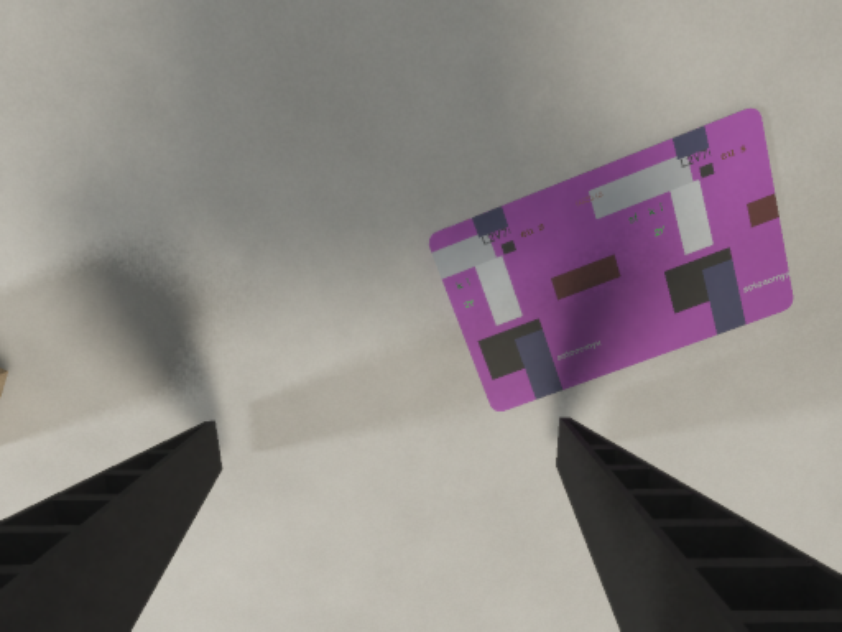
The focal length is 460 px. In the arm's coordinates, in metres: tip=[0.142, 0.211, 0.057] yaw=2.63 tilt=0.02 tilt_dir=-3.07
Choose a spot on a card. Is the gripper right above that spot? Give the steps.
Card: pixel (619, 262)
Where the gripper would land: (389, 433)
Offset right in the picture: about 0.062 m
Offset up in the picture: about 0.050 m
Picture right, in the arm's axes = (cos(yaw), sin(yaw)) = (cos(2.63), sin(2.63)) = (-0.872, 0.490)
Picture up, in the arm's axes = (-sin(yaw), cos(yaw)) = (-0.490, -0.872)
Move = offset right * picture right + offset up * picture up = 0.062 * (-0.872, 0.490) + 0.050 * (-0.490, -0.872) = (-0.079, -0.013) m
New position = tip + move = (0.142, 0.211) + (-0.079, -0.013) = (0.063, 0.198) m
Length of the move = sqrt((-0.079)^2 + (-0.013)^2) = 0.080 m
Lined up (within 0.02 m)? 0.080 >= 0.02, so no
